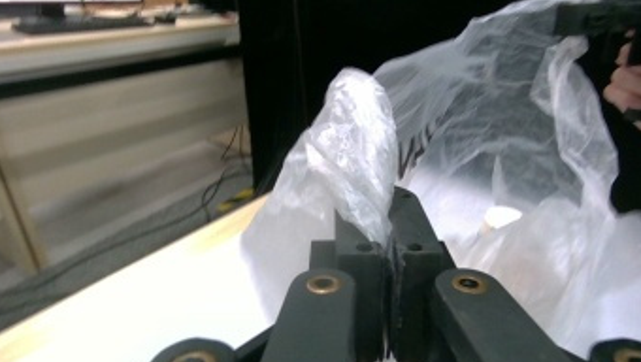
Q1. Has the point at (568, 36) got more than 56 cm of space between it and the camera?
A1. nope

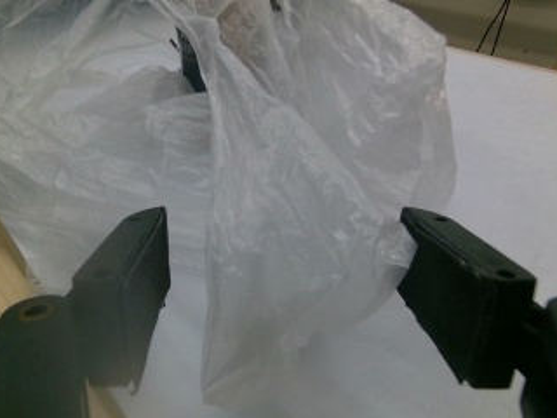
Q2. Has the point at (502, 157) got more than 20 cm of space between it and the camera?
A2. yep

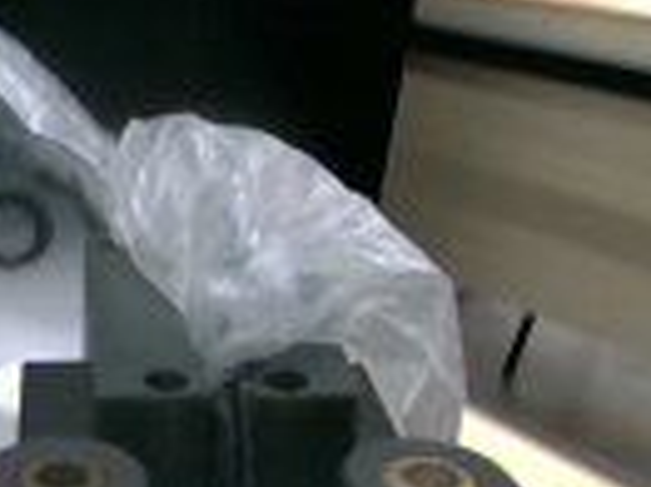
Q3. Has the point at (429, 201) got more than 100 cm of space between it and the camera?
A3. yep

